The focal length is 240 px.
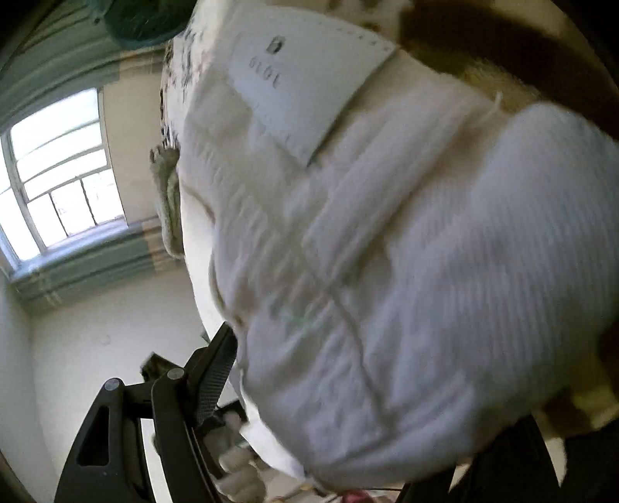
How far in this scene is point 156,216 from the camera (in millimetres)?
1869

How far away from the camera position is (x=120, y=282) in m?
1.811

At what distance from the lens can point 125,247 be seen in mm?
1834

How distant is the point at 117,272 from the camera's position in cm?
184.0

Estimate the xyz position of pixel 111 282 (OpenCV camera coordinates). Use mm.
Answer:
(-1970, 201, 1764)

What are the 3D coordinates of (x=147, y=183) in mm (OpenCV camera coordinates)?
(-1339, -660, 1575)

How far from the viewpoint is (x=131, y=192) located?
152.2 centimetres

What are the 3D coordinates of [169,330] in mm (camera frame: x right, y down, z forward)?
(-1214, 595, 1766)

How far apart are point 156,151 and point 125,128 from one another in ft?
3.818

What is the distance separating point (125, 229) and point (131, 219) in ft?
0.351

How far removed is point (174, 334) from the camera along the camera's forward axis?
5.779 ft

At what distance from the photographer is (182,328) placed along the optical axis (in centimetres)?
182.1

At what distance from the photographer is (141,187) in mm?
1564

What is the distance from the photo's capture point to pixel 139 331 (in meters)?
1.649
